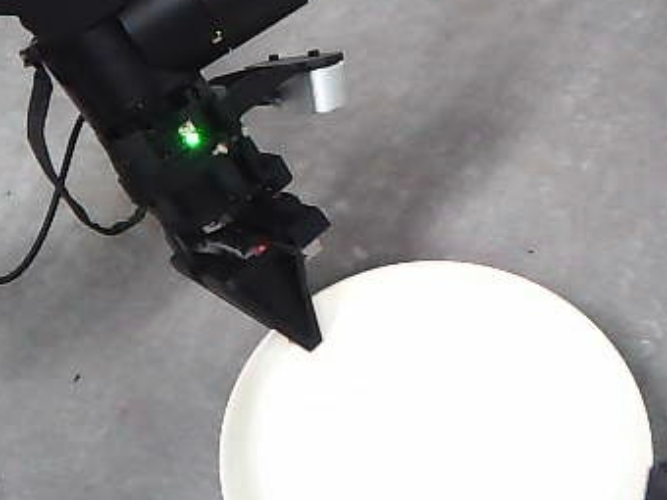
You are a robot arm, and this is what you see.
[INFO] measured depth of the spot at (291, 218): 43.3 centimetres
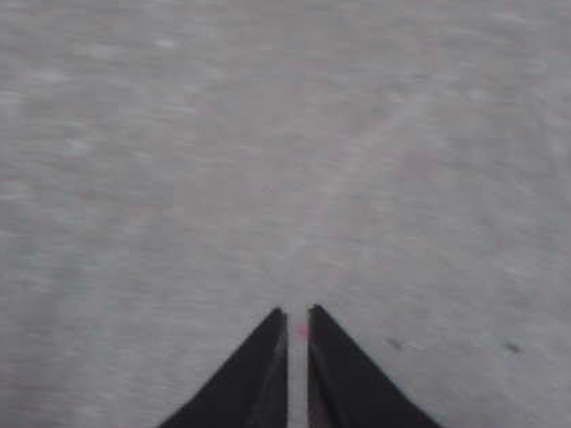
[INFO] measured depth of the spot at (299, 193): 33.0 centimetres
